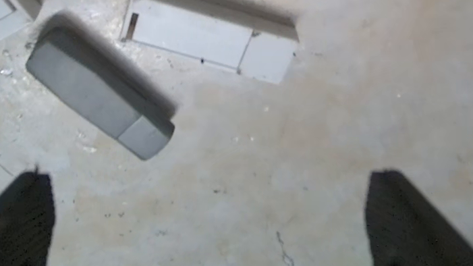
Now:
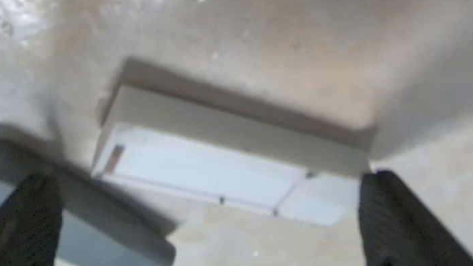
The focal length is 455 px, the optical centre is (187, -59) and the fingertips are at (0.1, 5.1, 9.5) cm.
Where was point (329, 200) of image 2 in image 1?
[271, 57]
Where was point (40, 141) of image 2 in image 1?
[85, 25]
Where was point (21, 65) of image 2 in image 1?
out of view
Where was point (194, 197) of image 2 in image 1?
[184, 59]
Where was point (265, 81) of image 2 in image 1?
out of view
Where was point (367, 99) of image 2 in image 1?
out of view
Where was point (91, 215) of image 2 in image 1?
[114, 82]
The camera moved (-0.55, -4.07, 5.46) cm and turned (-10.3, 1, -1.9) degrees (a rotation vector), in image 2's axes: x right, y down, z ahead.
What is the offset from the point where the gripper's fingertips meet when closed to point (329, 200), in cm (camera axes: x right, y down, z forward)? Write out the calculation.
Match in image 1: (271, 57)
Lens distortion: small
Corrected for the turn = (271, 57) rotated by (10.3, -1, 1.9) degrees = (258, -25)
Parallax in y = -25 − 200 = -225 px
Pixels from centre = -25 − (-59) = 34 px
Depth = (focal length × move down − pixels from centre × move ahead) ÷ parallax = (455 × (-4.07) − 34 × 5.46) ÷ (-225) = (-1851.85 − 185.64) ÷ (-225) = -2037.49 ÷ (-225) = 9.1 cm
Right of the camera ≈ 2.8 cm
Down from the camera ≈ 4.8 cm
Offset = (right, down, depth) − fingertips = (2.8, 4.8, 9.1) − (0.1, 5.1, 9.5) = (2.7, -0.3, -0.4) cm
If I closed now, would that point be between the fingertips? maybe
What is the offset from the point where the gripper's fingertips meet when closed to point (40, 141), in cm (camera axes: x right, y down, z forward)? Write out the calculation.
Match in image 1: (85, 25)
Lens distortion: small
Corrected for the turn = (85, 25) rotated by (10.3, -1, 1.9) degrees = (77, -61)
Parallax in y = -61 − 141 = -202 px
Pixels from centre = -61 − (-59) = -2 px
Depth = (focal length × move down − pixels from centre × move ahead) ÷ parallax = (455 × (-4.07) − (-2) × 5.46) ÷ (-202) = (-1851.85 − (-10.92)) ÷ (-202) = -1840.93 ÷ (-202) = 9.1 cm
Right of the camera ≈ -3.0 cm
Down from the camera ≈ 3.8 cm
Offset = (right, down, depth) − fingertips = (-3.0, 3.8, 9.1) − (0.1, 5.1, 9.5) = (-3.1, -1.3, -0.4) cm
If I closed now, would that point be between the fingertips? maybe
